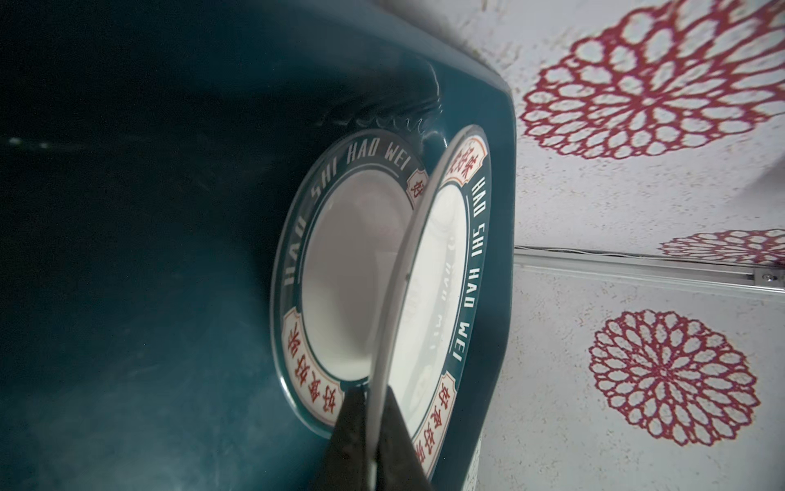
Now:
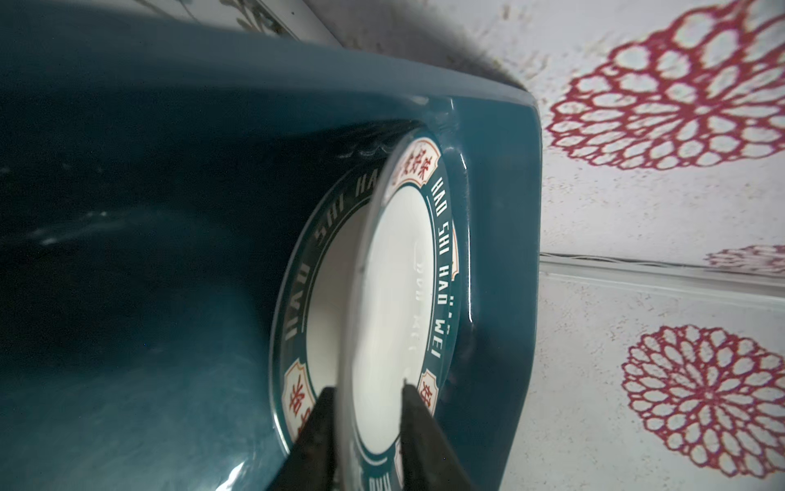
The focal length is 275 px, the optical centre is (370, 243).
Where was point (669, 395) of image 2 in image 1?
[629, 375]
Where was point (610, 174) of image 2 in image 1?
[576, 163]
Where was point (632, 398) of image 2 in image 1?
[598, 378]
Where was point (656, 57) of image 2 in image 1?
[609, 51]
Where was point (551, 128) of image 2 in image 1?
[524, 117]
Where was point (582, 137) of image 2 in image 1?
[550, 126]
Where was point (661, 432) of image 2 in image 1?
[623, 408]
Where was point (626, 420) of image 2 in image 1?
[593, 399]
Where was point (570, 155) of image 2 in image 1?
[541, 144]
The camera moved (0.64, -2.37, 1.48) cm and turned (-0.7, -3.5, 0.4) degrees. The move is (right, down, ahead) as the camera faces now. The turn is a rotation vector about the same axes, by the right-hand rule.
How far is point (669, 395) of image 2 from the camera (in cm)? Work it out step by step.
In image 1: (629, 375)
Lens distortion: small, but non-square pixels can throw off triangulation
Depth ≈ 47.4 cm
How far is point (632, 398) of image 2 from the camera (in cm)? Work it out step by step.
In image 1: (598, 378)
Lens distortion: small, but non-square pixels can throw off triangulation
Depth ≈ 50.0 cm
